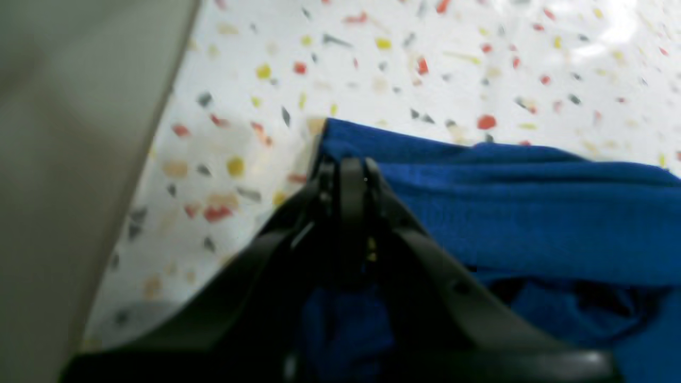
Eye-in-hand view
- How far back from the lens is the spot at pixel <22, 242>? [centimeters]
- 17 centimetres
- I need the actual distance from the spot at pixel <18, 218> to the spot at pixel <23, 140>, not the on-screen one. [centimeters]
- 5 centimetres
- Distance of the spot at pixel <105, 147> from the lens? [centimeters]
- 19 centimetres
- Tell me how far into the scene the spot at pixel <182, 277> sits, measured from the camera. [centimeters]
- 17 centimetres
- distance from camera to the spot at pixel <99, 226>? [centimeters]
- 18 centimetres
